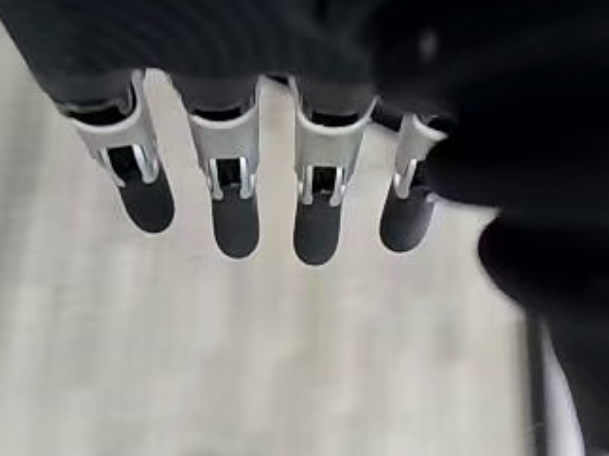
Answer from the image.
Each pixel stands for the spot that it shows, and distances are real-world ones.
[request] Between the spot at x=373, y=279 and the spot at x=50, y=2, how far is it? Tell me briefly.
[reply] roughly 78.8 centimeters
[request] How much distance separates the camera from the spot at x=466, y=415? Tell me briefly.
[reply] Close to 85.0 centimeters.
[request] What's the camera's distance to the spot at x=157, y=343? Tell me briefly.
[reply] Approximately 63.4 centimeters.
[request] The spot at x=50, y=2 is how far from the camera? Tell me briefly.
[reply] Approximately 7.8 centimeters.
